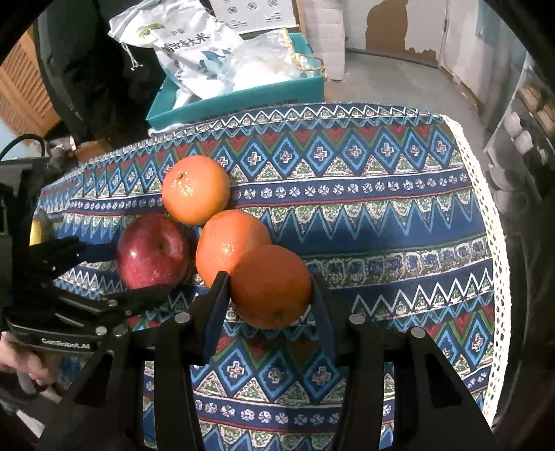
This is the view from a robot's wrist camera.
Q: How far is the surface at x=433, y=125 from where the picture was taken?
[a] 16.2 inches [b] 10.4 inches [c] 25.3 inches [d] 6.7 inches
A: d
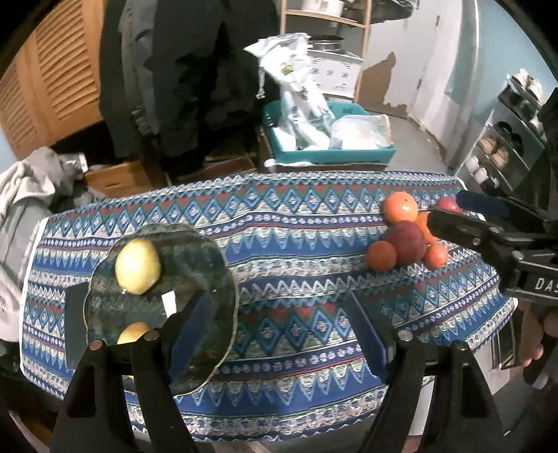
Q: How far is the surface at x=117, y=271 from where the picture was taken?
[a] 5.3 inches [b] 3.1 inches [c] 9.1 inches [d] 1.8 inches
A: c
